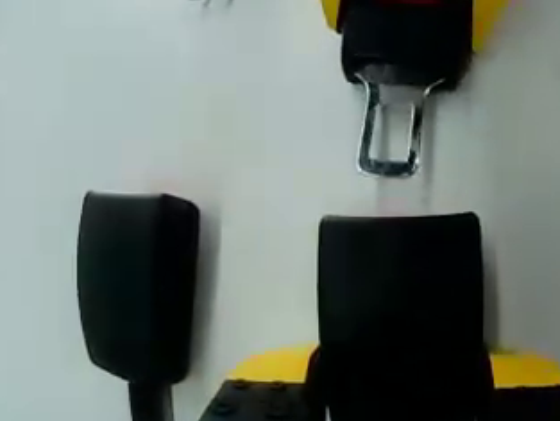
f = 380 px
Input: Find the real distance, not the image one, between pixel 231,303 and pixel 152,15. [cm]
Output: Best guess: 17.2 cm.
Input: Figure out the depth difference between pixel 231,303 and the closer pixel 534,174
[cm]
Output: About 2.9 cm.
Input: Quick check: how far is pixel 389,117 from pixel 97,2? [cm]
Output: They're about 23.8 cm apart.
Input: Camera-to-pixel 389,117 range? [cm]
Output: It's 14.0 cm away.
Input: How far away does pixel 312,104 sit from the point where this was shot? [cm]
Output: Looks like 15.2 cm.
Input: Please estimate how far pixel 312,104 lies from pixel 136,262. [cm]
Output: Roughly 9.3 cm in a straight line.
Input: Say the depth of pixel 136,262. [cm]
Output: The camera is 13.2 cm from pixel 136,262.
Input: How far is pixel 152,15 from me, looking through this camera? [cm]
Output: Roughly 20.3 cm.
